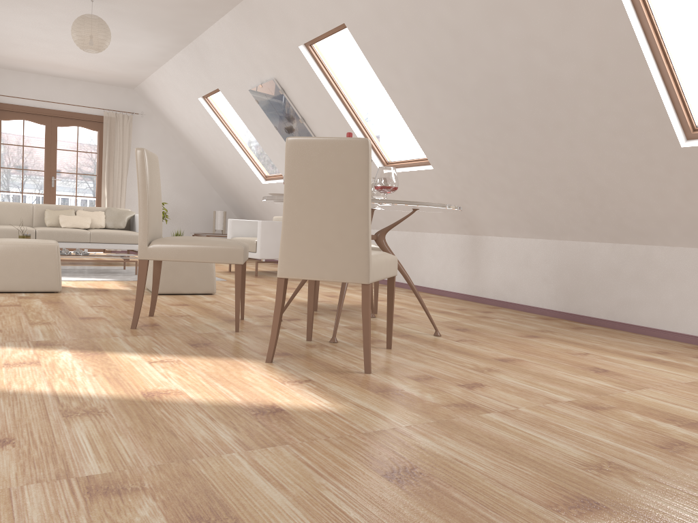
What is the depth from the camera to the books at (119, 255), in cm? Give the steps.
Edges: (106, 255), (137, 255)
Actual span across the view ≈ 33.1 cm
Span in pixels = 137 - 106 = 31 px
Focal length ≈ 600 px
Distance = focal length · actual span / span in pixels = 600 · 33.1 / 31 = 640.6 cm
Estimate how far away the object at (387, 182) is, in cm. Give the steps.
Edges: (385, 166), (385, 198)
Actual span across the view ≈ 17.1 cm
Span in pixels = 198 - 166 = 32 px
Distance = focal length · actual span / span in pixels = 600 · 17.1 / 32 = 320.6 cm
